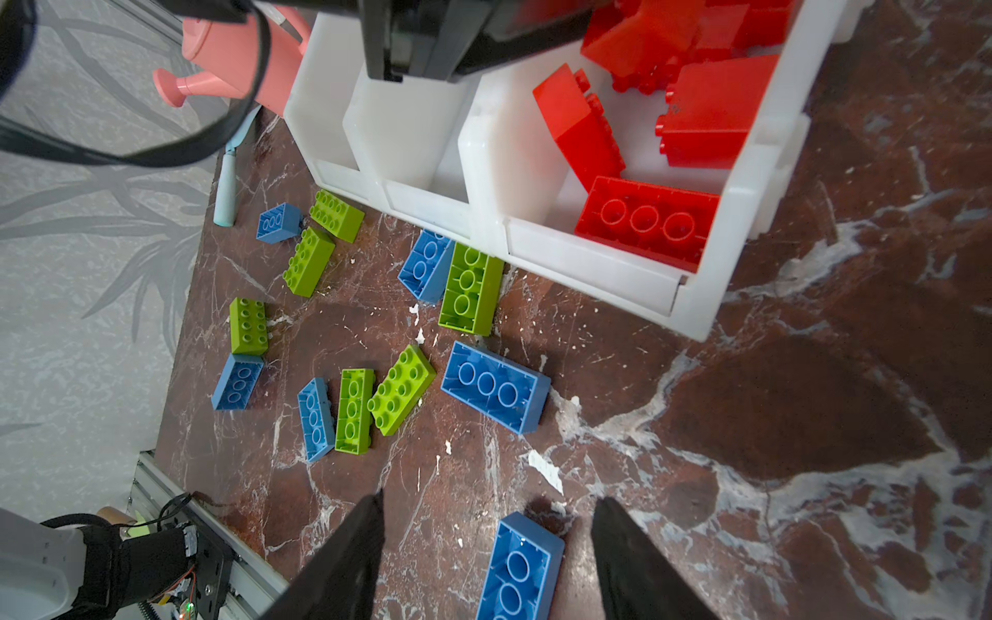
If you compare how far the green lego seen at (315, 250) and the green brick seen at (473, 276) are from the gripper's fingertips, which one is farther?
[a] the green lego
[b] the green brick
[a] the green lego
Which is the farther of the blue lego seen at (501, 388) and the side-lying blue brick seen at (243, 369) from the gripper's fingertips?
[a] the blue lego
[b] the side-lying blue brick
[b] the side-lying blue brick
